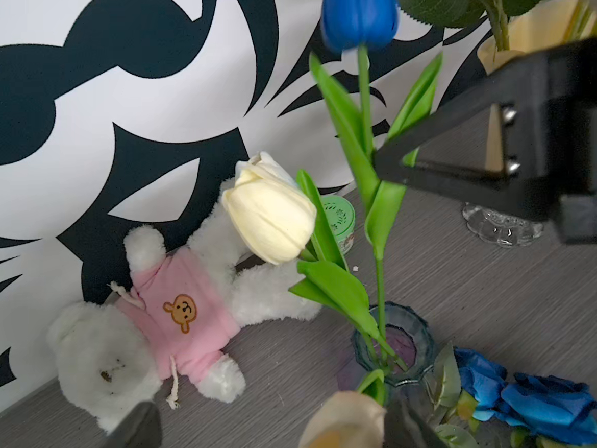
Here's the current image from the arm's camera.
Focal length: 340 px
> To push the plush toy aside, should the gripper travel along the left or right part of the frame?
Left.
> Splitting the image down the middle, would the right piece hold less or more of the plush toy than the left piece?
Less.
